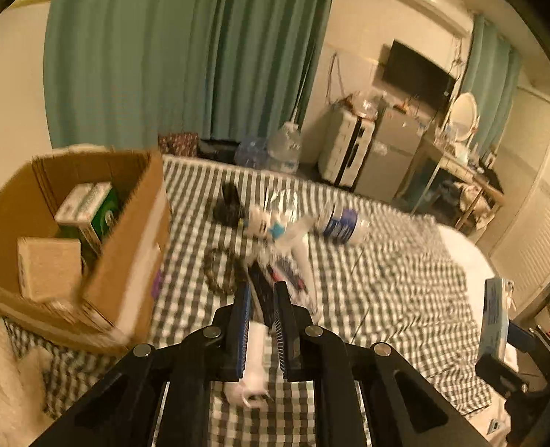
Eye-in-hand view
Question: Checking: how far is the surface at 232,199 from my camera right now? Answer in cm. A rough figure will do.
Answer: 37 centimetres.

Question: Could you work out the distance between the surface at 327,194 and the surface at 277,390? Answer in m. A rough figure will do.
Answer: It comes to 0.39 metres.

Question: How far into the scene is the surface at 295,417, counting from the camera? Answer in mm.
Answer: 182 millimetres.

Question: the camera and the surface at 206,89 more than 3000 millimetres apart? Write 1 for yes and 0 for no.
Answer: 0

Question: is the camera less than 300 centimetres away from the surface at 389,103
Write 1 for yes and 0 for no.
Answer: 1

